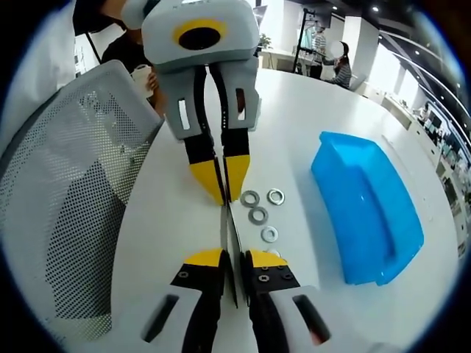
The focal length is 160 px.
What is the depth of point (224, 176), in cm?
17.2
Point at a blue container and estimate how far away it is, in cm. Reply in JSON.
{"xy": [365, 195], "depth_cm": 16.1}
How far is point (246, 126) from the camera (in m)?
0.118
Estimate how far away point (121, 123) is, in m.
0.176
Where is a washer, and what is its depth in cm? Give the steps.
Position in the image: (259, 222)
Endpoints: (249, 215), (268, 215)
Apparent size = 268 − 249 = 19 px
True size ≈ 1.8 cm
Distance from the camera = focal length × true size / apparent size = 160 × 1.8 / 19 = 15.2 cm
